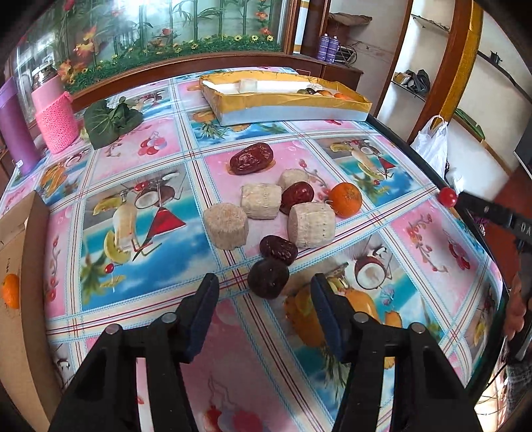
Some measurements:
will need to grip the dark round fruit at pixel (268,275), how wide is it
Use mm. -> 23 mm
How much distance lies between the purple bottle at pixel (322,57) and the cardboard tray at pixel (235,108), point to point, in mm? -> 1338 mm
